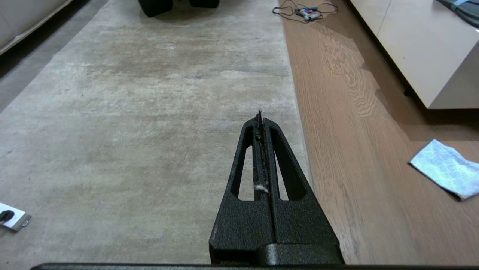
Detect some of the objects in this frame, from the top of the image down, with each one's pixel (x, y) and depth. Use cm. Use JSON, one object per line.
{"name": "white cabinet", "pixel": [437, 51], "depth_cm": 86.3}
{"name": "gray rug", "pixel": [122, 148], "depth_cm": 98.3}
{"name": "light blue cloth", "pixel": [442, 164], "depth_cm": 86.2}
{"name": "white metal device", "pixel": [20, 219], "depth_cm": 77.2}

